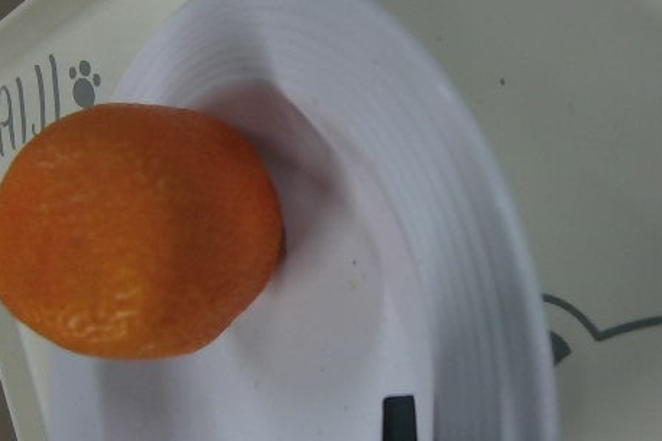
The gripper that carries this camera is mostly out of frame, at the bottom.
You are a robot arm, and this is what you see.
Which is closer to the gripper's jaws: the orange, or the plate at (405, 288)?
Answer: Go with the plate.
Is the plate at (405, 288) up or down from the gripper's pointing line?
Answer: Go up.
